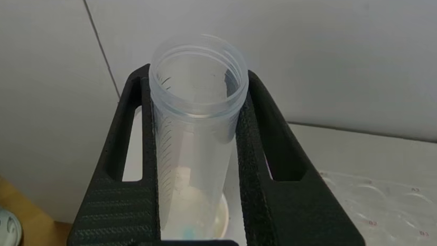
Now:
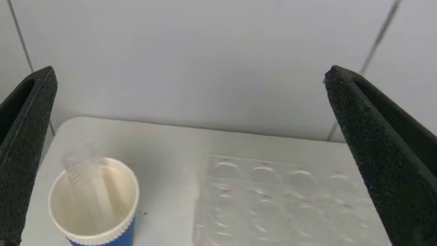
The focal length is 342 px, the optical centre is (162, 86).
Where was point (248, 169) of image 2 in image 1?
[350, 187]
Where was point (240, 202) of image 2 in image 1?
hidden
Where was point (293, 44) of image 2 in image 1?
[416, 39]
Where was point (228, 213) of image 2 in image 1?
hidden
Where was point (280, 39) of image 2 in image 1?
[400, 33]
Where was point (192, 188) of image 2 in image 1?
hidden
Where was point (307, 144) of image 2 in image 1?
[413, 145]
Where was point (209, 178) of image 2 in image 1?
hidden
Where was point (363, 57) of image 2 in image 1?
out of view
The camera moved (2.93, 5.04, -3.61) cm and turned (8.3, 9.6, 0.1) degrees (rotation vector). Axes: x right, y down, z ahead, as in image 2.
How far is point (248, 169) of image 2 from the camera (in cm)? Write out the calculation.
Match in image 1: (350, 187)
Lens distortion: small
Without the rotation = (350, 187) rotated by (-8.3, -9.6, -0.1) degrees = (289, 233)
Disparity in y = 233 - 169 = 64 px
Pixels from centre = 233 - 86 = 147 px
Depth = (focal length × move down - pixels from centre × move ahead) / disparity = (342 × 5.04 - 147 × (-3.61)) / 64 = (1723.68 - (-530.67)) / 64 = 2254.35 / 64 = 35.2 cm
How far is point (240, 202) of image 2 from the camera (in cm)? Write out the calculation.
Match in image 1: hidden, so can't triangulate
Depth ≈ 32.6 cm
